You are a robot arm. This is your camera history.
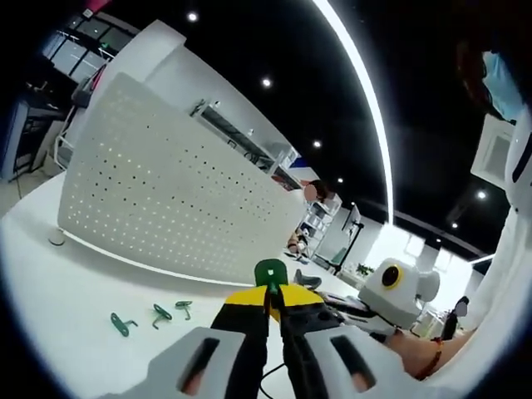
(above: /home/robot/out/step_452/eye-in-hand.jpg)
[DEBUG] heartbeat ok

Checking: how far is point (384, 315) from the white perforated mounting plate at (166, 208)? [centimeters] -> approx. 42.6 centimetres
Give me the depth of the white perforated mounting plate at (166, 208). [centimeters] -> approx. 34.6 centimetres
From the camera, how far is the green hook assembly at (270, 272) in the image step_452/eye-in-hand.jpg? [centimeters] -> approx. 12.4 centimetres
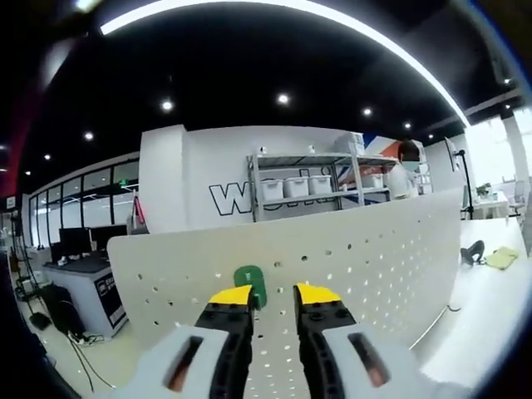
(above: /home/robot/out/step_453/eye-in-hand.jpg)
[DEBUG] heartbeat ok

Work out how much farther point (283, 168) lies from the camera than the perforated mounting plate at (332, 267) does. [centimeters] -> approx. 257.7 centimetres
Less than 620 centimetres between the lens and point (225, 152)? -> yes
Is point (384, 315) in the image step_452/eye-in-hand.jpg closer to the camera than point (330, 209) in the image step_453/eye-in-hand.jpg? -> yes
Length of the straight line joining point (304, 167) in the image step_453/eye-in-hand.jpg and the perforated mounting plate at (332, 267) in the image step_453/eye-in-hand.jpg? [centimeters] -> approx. 282.3 centimetres
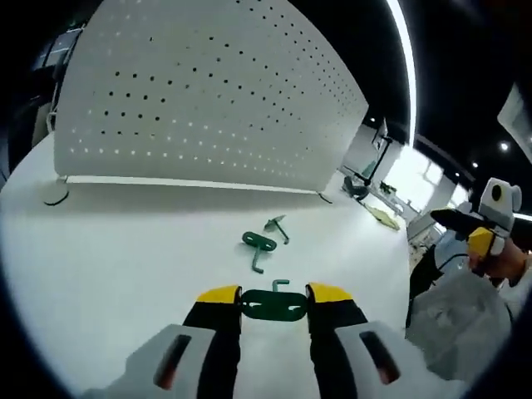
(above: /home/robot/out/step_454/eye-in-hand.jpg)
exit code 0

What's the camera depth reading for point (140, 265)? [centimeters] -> approx. 12.2 centimetres
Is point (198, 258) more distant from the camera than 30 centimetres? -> no
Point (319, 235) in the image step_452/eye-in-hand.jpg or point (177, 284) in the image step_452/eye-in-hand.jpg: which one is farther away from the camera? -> point (319, 235) in the image step_452/eye-in-hand.jpg
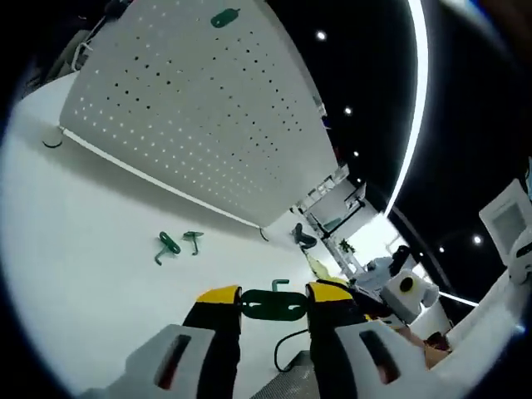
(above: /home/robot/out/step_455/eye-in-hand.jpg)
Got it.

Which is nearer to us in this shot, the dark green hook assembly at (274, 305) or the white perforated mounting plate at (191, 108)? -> the dark green hook assembly
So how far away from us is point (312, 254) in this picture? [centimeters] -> approx. 110.7 centimetres
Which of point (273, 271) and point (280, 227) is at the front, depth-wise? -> point (273, 271)
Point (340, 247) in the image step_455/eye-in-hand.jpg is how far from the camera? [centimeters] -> approx. 369.7 centimetres
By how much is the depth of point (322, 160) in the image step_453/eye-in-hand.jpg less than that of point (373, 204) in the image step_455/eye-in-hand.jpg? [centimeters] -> 262.3 centimetres
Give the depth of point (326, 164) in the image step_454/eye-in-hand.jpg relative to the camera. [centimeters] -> approx. 52.0 centimetres
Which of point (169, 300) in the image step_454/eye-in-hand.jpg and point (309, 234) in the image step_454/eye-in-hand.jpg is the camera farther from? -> point (309, 234) in the image step_454/eye-in-hand.jpg
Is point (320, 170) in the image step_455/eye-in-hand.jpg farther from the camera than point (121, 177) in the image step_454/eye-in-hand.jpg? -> yes
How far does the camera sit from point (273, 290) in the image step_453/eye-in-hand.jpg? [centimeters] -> approx. 14.5 centimetres
